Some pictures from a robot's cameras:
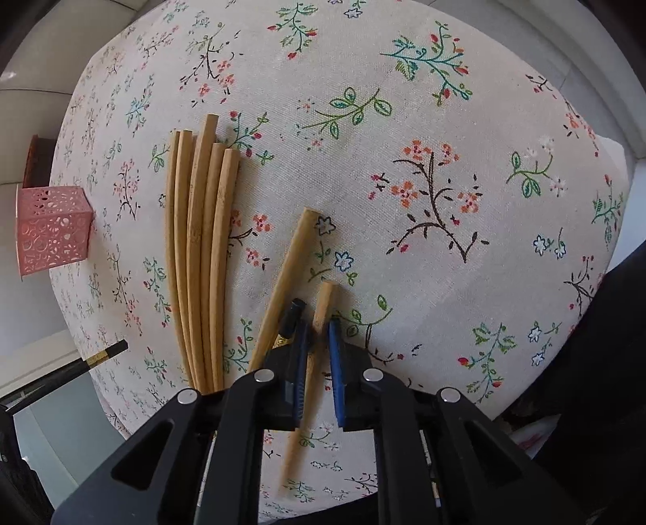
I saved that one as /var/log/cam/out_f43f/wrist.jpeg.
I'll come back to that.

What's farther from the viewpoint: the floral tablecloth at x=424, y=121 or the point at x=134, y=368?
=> the point at x=134, y=368
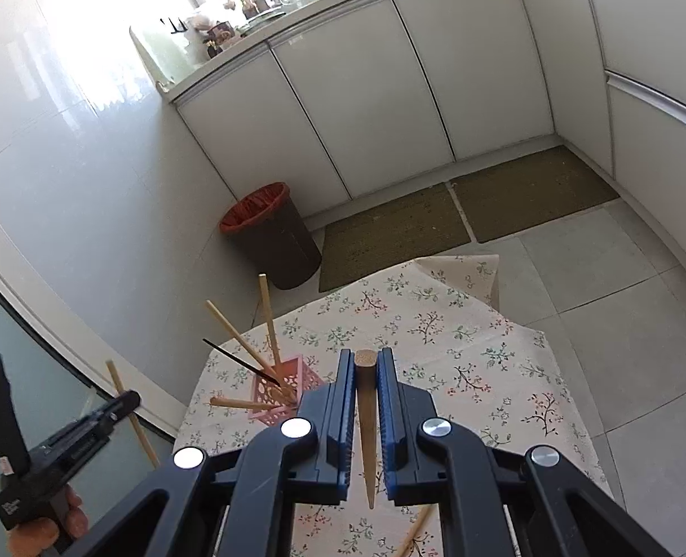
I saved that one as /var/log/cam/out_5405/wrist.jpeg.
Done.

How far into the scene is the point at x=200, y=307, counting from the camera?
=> 940 mm
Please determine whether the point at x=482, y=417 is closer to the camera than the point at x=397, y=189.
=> yes
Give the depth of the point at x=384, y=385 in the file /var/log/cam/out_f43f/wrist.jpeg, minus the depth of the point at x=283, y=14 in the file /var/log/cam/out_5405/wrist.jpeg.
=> -1063 mm
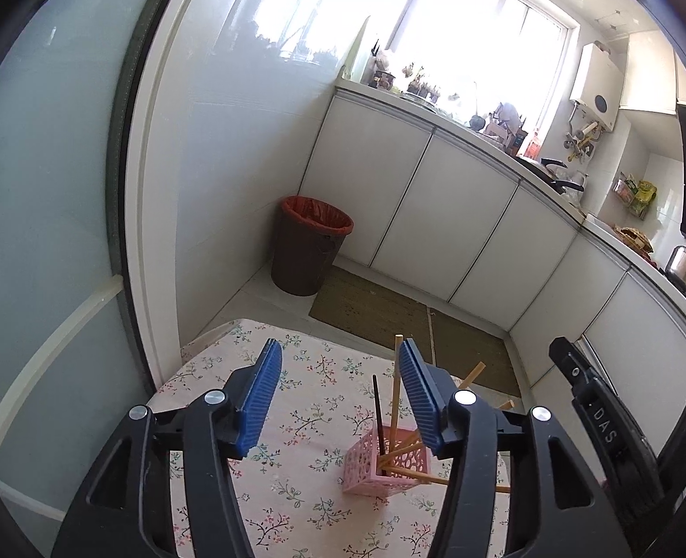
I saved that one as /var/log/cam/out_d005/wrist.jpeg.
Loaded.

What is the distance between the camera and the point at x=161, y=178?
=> 194 mm
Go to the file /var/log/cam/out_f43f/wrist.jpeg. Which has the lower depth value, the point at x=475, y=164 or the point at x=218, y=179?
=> the point at x=475, y=164
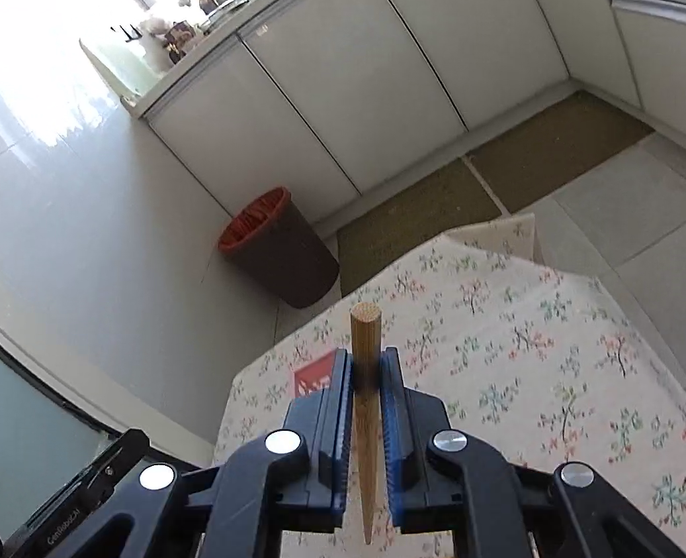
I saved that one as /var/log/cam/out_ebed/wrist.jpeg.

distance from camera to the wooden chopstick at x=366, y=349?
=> 121 mm
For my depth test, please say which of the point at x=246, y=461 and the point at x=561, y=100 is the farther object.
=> the point at x=561, y=100
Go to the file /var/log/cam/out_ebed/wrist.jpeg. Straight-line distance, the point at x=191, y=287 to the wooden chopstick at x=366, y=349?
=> 970 mm
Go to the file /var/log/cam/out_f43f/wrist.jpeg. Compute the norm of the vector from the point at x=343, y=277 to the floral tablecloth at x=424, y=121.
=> 82 mm
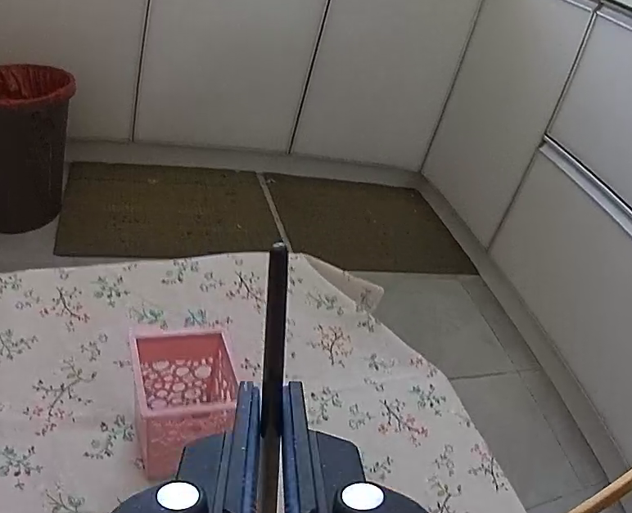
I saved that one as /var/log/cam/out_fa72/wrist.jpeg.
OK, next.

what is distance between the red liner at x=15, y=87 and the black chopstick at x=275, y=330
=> 1072 mm
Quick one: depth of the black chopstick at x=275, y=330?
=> 118 mm
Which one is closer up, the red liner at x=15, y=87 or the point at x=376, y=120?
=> the red liner at x=15, y=87
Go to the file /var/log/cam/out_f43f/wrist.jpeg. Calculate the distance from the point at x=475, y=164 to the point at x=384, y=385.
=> 97 mm
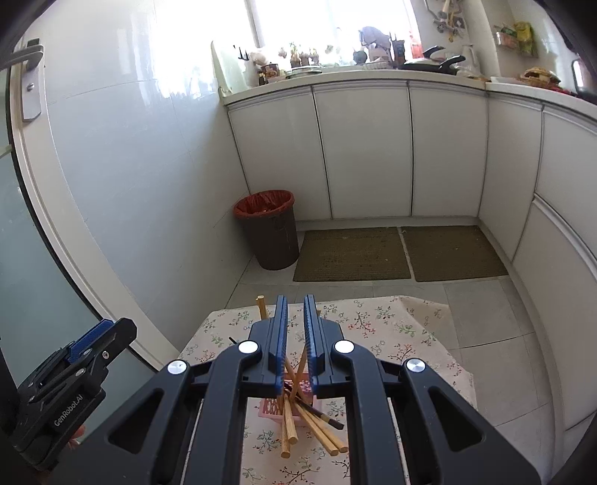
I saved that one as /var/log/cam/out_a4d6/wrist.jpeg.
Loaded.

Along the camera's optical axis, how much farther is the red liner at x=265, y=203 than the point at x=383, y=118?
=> 274 mm
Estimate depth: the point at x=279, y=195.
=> 1042 mm
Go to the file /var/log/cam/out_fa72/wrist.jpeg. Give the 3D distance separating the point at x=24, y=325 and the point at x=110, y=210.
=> 659 mm
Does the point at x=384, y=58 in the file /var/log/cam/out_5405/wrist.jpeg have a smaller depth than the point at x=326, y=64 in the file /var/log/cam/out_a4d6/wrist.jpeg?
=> yes
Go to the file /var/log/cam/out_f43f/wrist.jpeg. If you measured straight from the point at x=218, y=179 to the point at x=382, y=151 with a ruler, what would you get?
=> 84 mm
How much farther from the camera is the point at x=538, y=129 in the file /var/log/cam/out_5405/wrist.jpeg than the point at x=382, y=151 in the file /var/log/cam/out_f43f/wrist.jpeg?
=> 914 mm
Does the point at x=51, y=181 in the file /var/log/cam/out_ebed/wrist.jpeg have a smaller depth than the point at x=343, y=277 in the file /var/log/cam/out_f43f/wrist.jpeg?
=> no
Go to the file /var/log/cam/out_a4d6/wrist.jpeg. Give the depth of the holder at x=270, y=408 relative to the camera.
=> 254 mm
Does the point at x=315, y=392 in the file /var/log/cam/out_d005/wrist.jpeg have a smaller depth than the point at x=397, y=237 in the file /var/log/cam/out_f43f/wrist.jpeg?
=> no
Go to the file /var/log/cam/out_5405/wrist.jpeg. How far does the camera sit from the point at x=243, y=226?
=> 1000 mm
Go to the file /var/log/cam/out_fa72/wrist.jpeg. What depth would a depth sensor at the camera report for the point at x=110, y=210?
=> 1051 mm
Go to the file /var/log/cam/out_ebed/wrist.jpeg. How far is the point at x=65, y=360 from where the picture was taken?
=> 485 mm
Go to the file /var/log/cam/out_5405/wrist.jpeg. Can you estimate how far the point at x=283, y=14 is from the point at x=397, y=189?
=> 914 mm
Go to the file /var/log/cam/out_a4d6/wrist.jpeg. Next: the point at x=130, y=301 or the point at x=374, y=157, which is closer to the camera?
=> the point at x=130, y=301
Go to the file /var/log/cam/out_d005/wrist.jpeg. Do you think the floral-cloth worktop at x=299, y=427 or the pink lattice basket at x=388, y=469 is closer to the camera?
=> the pink lattice basket
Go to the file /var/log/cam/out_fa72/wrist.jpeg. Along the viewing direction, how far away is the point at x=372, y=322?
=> 584 mm
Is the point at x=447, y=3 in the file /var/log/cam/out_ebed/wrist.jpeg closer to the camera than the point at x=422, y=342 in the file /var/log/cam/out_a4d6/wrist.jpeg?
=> no
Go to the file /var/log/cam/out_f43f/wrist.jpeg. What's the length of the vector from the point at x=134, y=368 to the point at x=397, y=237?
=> 278 mm
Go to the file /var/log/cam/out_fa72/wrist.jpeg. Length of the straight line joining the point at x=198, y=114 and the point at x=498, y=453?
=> 986 mm
